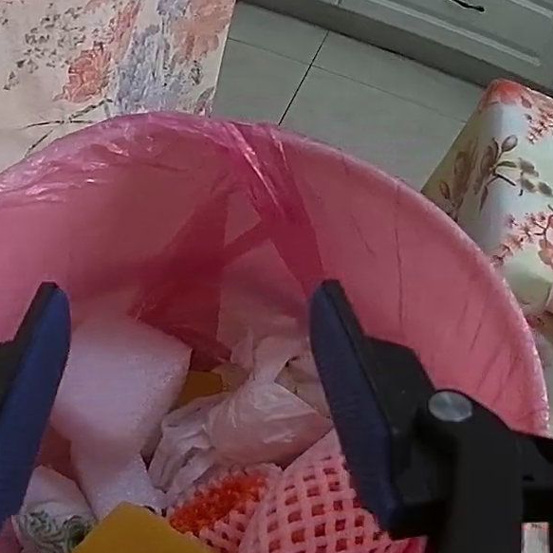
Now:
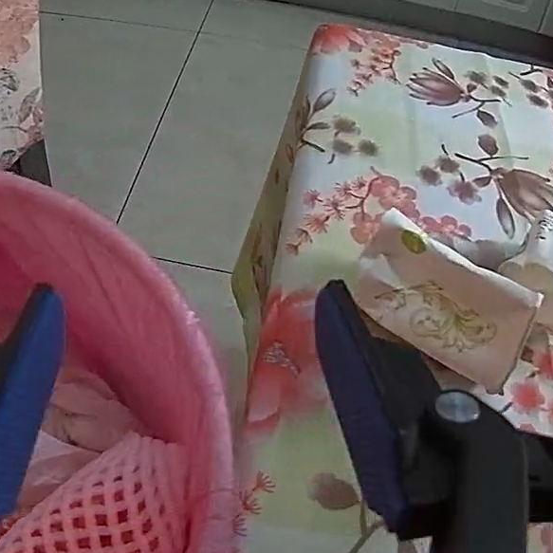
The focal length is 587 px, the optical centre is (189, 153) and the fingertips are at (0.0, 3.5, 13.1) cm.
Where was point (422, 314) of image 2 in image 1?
out of view
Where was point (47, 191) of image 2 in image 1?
[371, 167]
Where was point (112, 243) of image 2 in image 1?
[433, 221]
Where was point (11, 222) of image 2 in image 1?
[322, 192]
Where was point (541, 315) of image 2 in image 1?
out of view
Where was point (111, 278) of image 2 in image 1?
[412, 254]
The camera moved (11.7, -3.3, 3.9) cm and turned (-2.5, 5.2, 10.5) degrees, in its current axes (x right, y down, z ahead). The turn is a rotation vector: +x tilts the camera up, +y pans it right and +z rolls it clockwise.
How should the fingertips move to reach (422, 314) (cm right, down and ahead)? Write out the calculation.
Match in image 1: out of view, so can't triangulate
Estimated depth ≈ 24.4 cm
Right of the camera ≈ 10.6 cm
Down from the camera ≈ 7.3 cm
From the fingertips = (right, down, depth) - fingertips = (10.6, 7.3, 24.4) - (0.0, 3.5, 13.1) = (10.6, 3.8, 11.3) cm
Between the fingers? no
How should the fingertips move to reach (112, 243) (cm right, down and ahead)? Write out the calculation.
Match in image 1: (433, 221)
Lens distortion: too large to triangulate
Estimated depth ≈ 21.2 cm
Right of the camera = (x - centre x) · depth / focal length = (112 - 189) · 21.2 / 587 = -2.8 cm
Down from the camera = (y - centre y) · depth / focal length = (243 - 153) · 21.2 / 587 = 3.3 cm
From the fingertips = (right, down, depth) - fingertips = (-2.8, 3.3, 21.2) - (0.0, 3.5, 13.1) = (-2.8, -0.2, 8.1) cm
Between the fingers? no
